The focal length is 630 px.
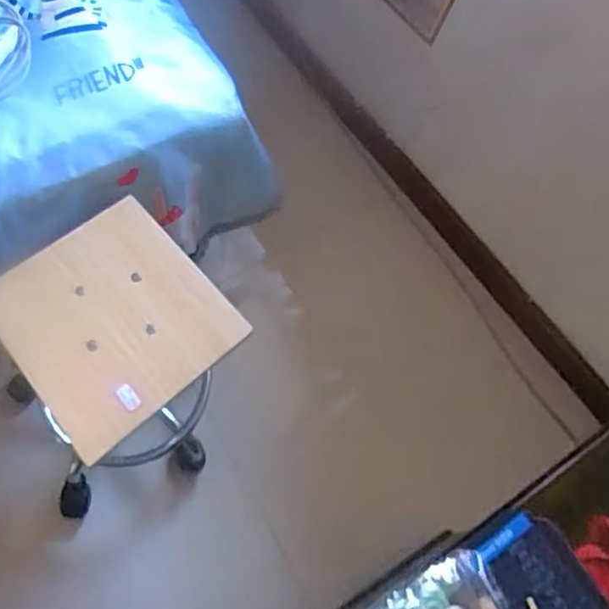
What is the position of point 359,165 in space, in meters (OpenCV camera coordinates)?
(0.141, -0.390, 1.744)

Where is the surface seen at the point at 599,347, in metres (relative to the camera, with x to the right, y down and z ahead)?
(0.573, 0.061, 1.443)

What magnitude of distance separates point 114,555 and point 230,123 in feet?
2.523

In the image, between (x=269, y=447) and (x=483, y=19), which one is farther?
(x=269, y=447)

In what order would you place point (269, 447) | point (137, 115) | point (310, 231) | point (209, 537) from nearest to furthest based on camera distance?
1. point (137, 115)
2. point (209, 537)
3. point (310, 231)
4. point (269, 447)

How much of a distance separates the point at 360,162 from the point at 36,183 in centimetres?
102.8

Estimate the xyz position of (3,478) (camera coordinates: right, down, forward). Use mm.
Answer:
(-548, 306, 1159)

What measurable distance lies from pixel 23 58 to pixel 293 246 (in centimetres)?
116.0

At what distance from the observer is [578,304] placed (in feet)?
4.682

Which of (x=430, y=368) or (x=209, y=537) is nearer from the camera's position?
(x=209, y=537)

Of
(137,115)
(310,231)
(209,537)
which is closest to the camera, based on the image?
(137,115)

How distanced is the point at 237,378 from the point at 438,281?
81.3 centimetres

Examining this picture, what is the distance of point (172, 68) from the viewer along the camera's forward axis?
98.6 centimetres

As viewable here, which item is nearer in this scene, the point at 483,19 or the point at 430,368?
the point at 483,19

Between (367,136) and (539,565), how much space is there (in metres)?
1.280

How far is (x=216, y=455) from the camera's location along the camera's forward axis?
4.071 feet

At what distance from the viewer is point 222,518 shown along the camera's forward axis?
3.964 feet

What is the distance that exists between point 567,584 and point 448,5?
3.383ft

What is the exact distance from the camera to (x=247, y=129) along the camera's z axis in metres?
1.032

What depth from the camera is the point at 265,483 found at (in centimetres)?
236.9

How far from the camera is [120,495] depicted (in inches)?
46.84

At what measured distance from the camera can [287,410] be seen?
2.270 m

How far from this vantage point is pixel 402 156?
162.5 cm
